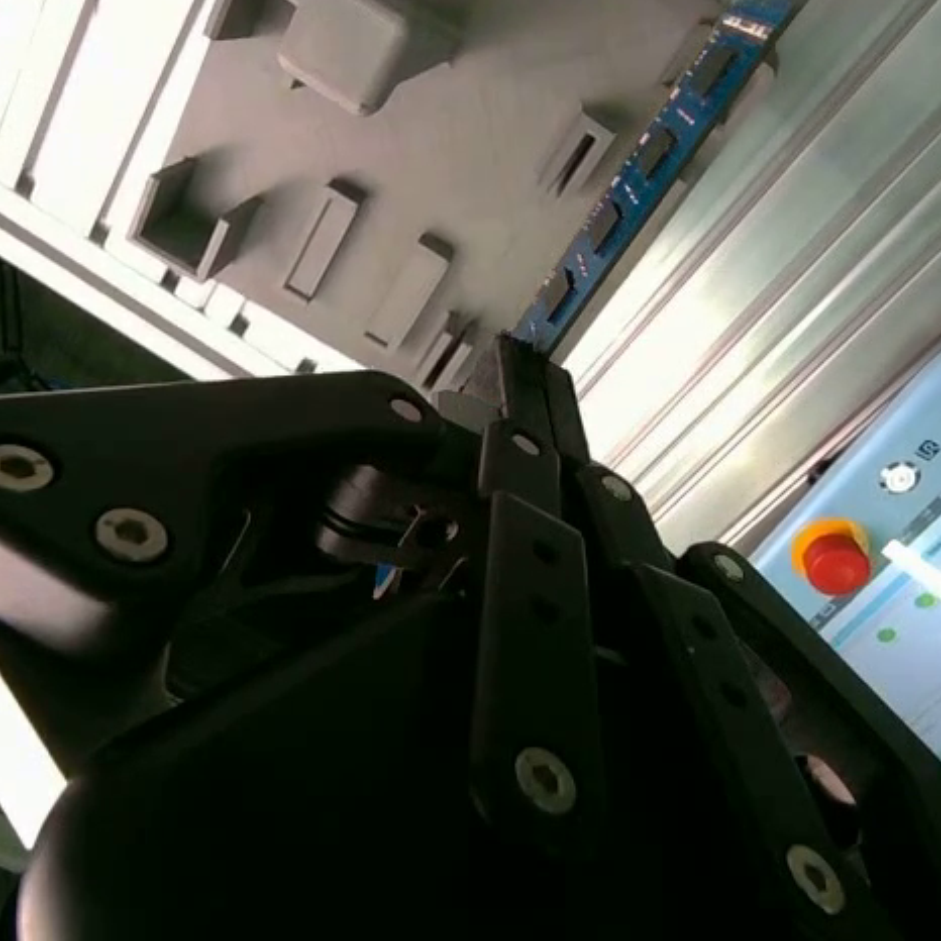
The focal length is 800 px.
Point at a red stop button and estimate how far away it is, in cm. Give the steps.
Location: (839, 568)
Opposite edges: (805, 573), (867, 555)
Apparent size = sqrt((867 - 805)^2 + (573 - 555)^2) = 65 px
Actual size ≈ 2.9 cm
Depth = focal length * actual size / apparent size = 800 * 2.9 / 65 = 35.7 cm
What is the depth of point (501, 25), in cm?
32.1
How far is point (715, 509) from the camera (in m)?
0.429
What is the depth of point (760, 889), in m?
0.065
